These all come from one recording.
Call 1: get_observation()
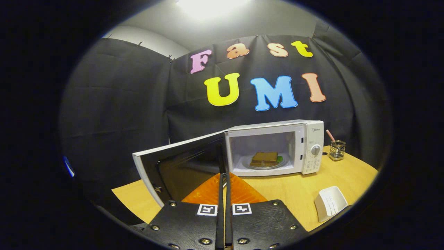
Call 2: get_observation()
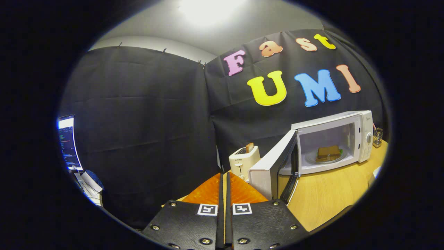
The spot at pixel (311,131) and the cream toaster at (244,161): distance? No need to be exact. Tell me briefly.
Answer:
About 13 in.
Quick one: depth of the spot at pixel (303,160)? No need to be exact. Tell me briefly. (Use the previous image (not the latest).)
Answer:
Estimated at 14 in.
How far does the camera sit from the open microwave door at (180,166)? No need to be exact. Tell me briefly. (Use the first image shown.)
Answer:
Somewhere near 9 in.
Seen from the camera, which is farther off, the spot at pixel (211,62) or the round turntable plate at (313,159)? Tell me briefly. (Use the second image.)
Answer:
The spot at pixel (211,62), I'd say.
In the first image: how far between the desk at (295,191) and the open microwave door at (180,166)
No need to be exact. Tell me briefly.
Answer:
About 15 in, straight-line.
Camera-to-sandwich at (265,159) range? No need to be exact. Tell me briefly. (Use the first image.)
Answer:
Estimated at 18 in.
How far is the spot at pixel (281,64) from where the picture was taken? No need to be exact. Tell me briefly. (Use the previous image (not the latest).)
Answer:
About 29 in from the camera.
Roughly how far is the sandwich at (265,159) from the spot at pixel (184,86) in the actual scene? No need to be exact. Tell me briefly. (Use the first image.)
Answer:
Close to 42 in.
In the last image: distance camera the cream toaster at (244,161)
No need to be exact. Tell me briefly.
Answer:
Looks like 20 in.
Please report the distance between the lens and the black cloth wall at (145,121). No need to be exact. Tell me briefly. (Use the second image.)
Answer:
26 in from the camera.
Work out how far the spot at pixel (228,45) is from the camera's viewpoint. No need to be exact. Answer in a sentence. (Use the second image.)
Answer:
That's 72 in.
